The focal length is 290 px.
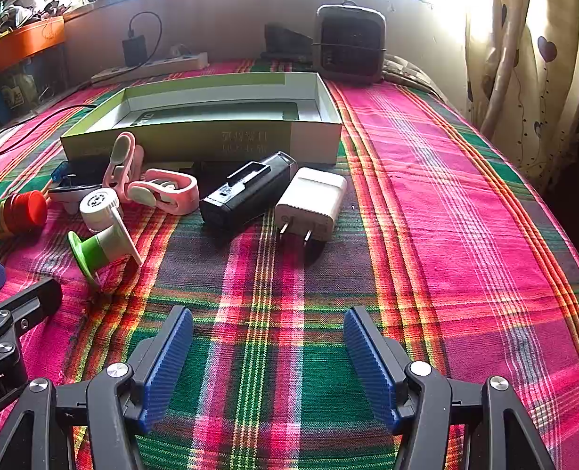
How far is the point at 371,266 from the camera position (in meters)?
0.15

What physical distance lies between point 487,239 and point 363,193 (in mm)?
97

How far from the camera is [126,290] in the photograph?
130 millimetres

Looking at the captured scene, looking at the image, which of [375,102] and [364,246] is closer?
[364,246]

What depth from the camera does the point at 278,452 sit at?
0.08 meters

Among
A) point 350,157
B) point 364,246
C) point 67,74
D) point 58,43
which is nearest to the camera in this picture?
point 364,246

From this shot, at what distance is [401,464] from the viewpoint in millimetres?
44

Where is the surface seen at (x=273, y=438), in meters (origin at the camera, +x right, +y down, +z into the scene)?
(-0.004, 0.074, 0.087)

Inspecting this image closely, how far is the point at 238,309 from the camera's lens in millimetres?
128

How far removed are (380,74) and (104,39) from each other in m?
0.64

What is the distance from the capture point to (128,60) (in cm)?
45.7

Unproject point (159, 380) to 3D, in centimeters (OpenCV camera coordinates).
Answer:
(-3.7, 4.3, 7.1)

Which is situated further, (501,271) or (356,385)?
(501,271)

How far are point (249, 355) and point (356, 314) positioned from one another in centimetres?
4.7

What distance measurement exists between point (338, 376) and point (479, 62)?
621 mm

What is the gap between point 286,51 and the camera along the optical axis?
20.83 inches

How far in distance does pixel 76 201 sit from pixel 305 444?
0.20 meters

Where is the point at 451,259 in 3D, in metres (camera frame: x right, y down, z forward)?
(0.098, 0.014, 0.155)

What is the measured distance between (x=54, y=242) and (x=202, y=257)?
0.11 m

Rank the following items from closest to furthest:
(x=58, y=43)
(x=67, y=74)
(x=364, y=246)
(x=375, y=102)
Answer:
(x=364, y=246) → (x=375, y=102) → (x=58, y=43) → (x=67, y=74)

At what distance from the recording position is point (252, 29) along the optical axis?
0.51m

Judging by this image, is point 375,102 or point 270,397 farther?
point 375,102

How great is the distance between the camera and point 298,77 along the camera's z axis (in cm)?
30.1
